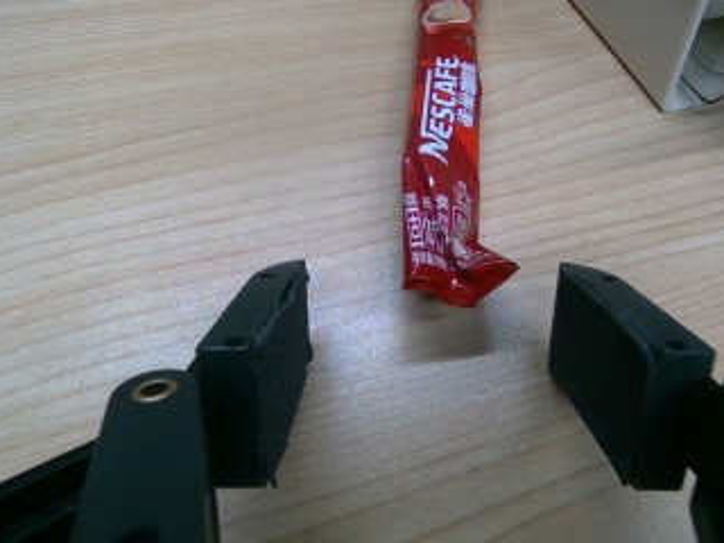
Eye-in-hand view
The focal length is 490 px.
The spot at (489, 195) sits 5 in from the camera.
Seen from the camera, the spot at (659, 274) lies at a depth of 5 in.
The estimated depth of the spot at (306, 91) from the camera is 6 in.
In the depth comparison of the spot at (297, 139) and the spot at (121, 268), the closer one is the spot at (121, 268).
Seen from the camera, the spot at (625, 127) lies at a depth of 6 in.
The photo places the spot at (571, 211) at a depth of 5 in.
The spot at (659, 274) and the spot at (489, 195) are 2 in apart.
